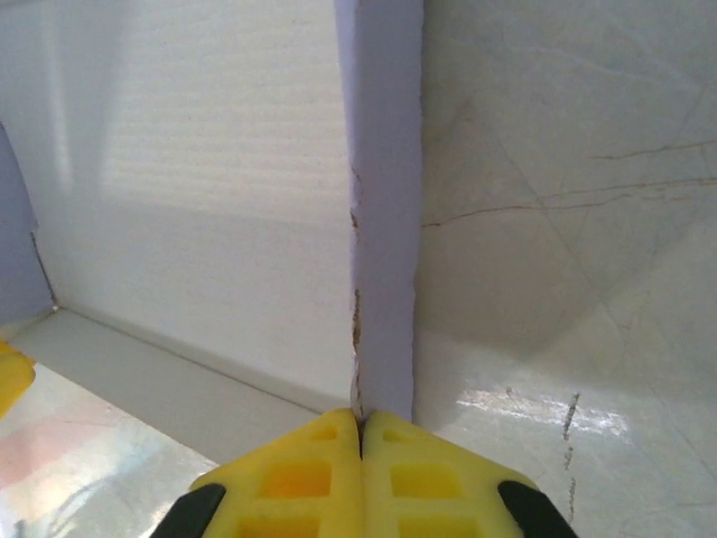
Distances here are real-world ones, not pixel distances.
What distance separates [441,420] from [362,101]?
8.5 centimetres

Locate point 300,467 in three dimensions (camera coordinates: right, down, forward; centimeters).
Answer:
(-0.8, 3.2, 7.0)

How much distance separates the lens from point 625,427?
0.303 feet

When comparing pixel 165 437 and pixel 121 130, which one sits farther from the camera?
pixel 165 437

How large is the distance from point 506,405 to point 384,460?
0.048 m

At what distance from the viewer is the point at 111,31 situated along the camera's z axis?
0.140m

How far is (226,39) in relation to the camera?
11.7cm

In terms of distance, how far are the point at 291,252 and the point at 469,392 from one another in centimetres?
6.2

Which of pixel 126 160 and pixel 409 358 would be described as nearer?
pixel 409 358

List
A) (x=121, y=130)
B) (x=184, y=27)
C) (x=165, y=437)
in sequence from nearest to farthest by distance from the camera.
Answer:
(x=184, y=27) < (x=121, y=130) < (x=165, y=437)

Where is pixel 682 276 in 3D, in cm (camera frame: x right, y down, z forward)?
(6.0, 0.1, 7.9)

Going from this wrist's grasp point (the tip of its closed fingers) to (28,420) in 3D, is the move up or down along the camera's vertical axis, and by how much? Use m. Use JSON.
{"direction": "down", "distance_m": 0.072}

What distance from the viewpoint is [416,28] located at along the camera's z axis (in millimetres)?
82

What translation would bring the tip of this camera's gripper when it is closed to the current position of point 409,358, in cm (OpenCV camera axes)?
(1.2, -1.4, 1.4)

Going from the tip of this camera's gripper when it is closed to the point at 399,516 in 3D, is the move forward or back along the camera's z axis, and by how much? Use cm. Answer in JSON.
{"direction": "back", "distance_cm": 3.6}

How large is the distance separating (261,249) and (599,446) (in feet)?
0.331

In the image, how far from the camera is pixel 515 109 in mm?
85

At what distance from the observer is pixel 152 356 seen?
0.176 metres

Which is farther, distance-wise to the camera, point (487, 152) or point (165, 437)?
point (165, 437)

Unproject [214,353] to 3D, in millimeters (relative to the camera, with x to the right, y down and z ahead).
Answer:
(-51, 31, 163)

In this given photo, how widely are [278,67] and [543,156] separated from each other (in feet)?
0.224

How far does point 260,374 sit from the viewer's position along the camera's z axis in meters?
0.152

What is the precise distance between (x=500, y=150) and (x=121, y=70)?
0.126 meters

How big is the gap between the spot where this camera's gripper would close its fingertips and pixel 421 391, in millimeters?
30

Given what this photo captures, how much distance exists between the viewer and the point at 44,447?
0.310 metres

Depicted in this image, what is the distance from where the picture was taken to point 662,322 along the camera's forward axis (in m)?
0.083

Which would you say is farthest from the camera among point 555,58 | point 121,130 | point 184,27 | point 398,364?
point 121,130
